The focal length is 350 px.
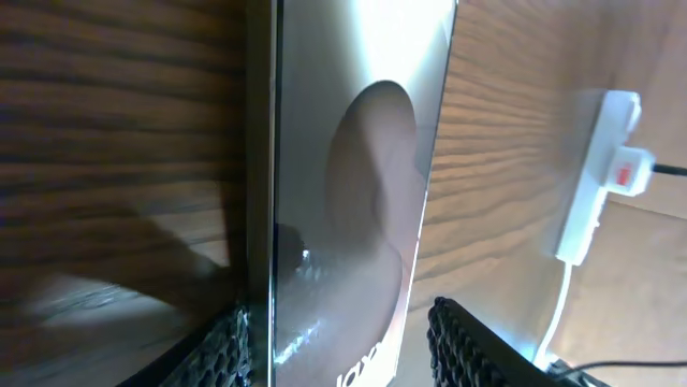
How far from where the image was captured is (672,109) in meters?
0.653

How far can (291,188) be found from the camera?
0.078 meters

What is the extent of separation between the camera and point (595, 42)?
29.4 centimetres

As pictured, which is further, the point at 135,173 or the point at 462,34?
the point at 462,34

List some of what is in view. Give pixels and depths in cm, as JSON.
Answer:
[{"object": "phone", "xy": [349, 349], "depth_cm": 11.5}, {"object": "socket", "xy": [594, 184], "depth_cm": 39.2}]

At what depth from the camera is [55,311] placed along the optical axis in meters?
0.063

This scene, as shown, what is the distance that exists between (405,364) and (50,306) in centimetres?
16.9

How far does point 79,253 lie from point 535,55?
9.05 inches

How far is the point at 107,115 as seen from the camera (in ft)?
0.200

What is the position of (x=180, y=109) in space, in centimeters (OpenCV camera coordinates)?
(-3.3, -1.7, 7.0)

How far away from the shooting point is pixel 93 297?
0.067 meters

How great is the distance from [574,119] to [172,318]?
35.8 centimetres

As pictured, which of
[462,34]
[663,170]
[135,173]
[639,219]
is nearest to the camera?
[135,173]

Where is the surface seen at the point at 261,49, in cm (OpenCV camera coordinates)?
(-1.7, -2.9, 7.0)

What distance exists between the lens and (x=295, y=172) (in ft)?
0.255

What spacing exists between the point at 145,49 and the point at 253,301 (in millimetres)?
61

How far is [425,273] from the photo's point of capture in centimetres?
17.4

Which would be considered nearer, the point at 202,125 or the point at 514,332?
the point at 202,125
